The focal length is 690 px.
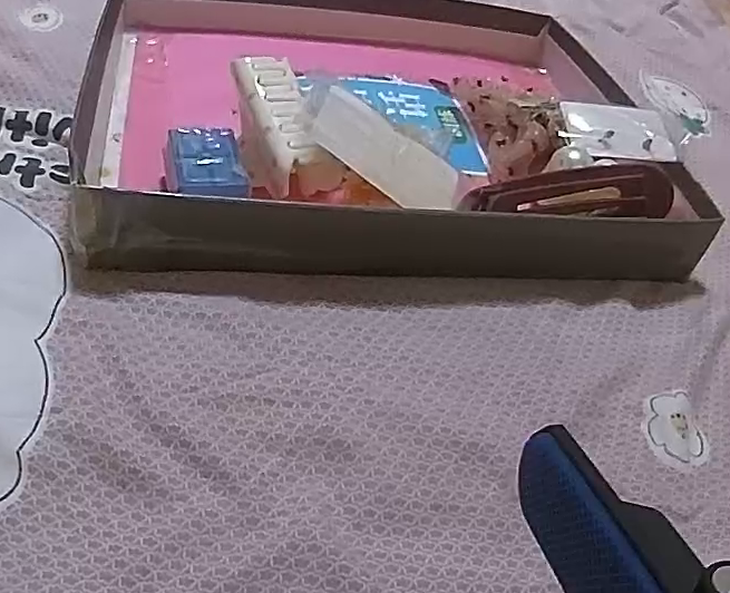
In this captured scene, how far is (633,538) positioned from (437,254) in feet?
0.65

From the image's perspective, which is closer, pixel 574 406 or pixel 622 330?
pixel 574 406

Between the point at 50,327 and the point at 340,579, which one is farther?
the point at 50,327

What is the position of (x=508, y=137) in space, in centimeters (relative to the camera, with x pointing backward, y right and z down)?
(-35.8, 7.9, -8.4)

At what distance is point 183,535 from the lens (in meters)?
0.18

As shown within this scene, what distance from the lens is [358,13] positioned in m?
0.43

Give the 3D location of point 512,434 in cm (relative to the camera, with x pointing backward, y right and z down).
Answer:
(-23.0, 5.2, 4.7)

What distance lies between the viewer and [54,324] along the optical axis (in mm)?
219

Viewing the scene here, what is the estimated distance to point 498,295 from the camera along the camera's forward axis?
0.943ft

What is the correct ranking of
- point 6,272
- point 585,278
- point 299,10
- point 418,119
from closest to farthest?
1. point 6,272
2. point 585,278
3. point 418,119
4. point 299,10

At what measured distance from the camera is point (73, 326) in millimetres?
221

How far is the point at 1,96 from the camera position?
11.82 inches

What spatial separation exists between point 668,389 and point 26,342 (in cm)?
24.6

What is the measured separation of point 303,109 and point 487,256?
0.329ft

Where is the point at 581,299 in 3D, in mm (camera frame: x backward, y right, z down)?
(-298, 98, 2)

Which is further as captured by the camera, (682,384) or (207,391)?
(682,384)

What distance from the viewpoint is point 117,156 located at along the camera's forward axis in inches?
11.80

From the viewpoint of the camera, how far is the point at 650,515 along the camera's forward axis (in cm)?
9.0

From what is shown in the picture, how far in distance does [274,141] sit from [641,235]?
6.69 inches

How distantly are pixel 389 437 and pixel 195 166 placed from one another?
0.432 ft

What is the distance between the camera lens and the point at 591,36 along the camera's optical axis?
52.3cm

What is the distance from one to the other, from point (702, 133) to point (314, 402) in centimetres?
37.6

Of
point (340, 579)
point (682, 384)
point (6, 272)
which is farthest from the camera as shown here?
point (682, 384)
